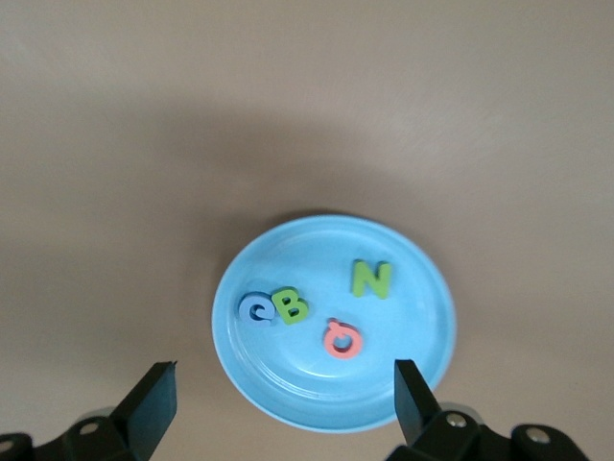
- How far does the blue plate located at (413, 327) lie from the point of view of this shot in cm?
- Approximately 31.5 centimetres.
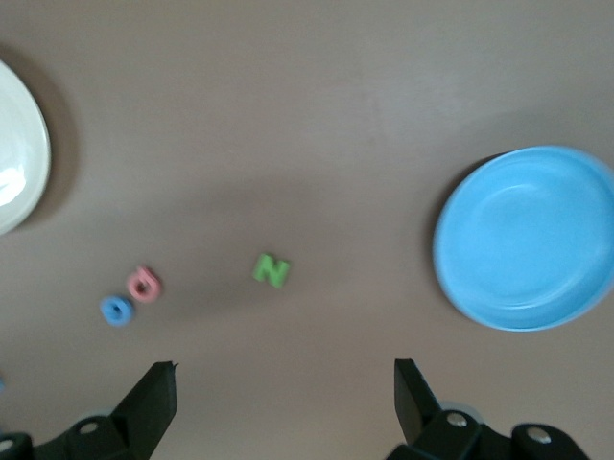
- How far does the blue plate located at (522, 241) lie from the point of view of this shot in cm?
- Approximately 40.0 centimetres.
